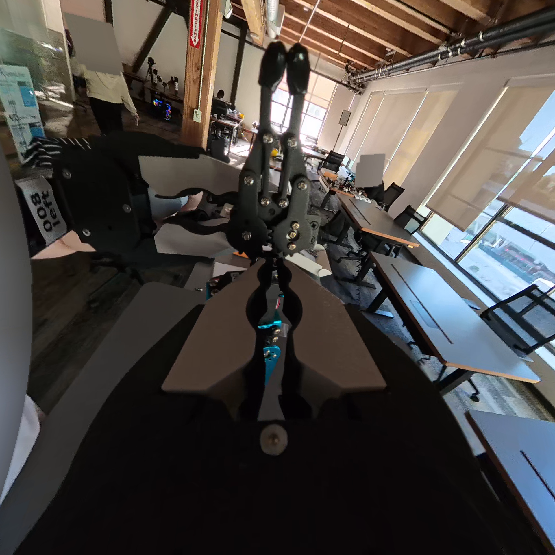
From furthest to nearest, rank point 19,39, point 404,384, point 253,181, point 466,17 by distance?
point 466,17 > point 19,39 > point 253,181 > point 404,384

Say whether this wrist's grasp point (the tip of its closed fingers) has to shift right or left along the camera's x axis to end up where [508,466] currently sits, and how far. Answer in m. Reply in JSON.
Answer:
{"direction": "right", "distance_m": 0.934}

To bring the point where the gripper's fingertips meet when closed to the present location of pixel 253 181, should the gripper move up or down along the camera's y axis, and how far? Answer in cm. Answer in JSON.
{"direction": "up", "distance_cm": 3.7}

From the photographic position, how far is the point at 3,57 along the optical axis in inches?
79.85

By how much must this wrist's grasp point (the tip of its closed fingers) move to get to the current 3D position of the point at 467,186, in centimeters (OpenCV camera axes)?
(312.1, -148.1, 366.3)

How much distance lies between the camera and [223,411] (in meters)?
0.06

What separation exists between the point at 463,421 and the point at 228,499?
102.33 inches

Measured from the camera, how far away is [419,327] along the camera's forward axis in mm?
1512

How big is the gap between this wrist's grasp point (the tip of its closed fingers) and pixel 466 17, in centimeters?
576.8

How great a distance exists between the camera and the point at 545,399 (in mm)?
2315

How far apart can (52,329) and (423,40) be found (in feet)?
23.60

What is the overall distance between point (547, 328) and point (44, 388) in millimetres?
3337

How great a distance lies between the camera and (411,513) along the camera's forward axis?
0.04 m

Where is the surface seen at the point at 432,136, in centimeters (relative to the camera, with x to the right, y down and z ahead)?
(309.8, -282.7, 465.2)

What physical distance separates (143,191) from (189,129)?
3.46m

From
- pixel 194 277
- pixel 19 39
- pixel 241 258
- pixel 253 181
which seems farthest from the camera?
pixel 19 39

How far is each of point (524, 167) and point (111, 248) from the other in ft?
15.66

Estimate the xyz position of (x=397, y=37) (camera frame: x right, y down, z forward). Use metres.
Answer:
(2.361, -4.736, 4.588)

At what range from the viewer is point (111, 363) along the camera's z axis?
1.351 feet

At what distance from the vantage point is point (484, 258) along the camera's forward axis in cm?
347.3

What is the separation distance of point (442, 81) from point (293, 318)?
6.80 m

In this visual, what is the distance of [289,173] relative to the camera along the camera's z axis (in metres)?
0.12

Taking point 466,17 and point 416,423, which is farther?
point 466,17

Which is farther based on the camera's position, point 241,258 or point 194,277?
point 241,258

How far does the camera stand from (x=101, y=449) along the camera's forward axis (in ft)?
0.17

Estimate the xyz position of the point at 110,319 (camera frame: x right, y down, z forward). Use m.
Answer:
(-1.157, 0.291, 1.614)

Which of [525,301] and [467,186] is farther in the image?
[467,186]
